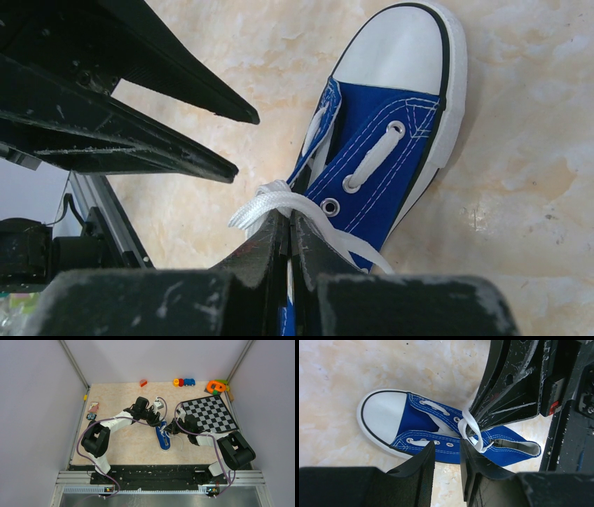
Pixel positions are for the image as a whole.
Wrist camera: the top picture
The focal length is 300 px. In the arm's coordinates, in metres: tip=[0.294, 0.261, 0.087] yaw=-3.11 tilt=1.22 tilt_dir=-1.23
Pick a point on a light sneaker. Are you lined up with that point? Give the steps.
Light sneaker: pixel (414, 133)
Going straight down, the gripper lands at: (288, 211)
Offset right in the picture ≈ 0.053 m
Offset up in the picture ≈ 0.036 m
Picture right, in the arm's axes = (cos(yaw), sin(yaw)) = (cos(-3.11), sin(-3.11)) = (-1.000, -0.032)
Picture up, in the arm's axes = (-sin(yaw), cos(yaw)) = (0.032, -1.000)
Move = offset right * picture right + offset up * picture up = 0.053 * (-1.000, -0.032) + 0.036 * (0.032, -1.000) = (-0.052, -0.038) m
New position = tip + move = (0.294, 0.261) + (-0.052, -0.038) = (0.242, 0.223) m
Distance to move = sqrt((-0.052)^2 + (-0.038)^2) = 0.064 m
Lined up (within 0.02 m)? 0.064 >= 0.02, so no
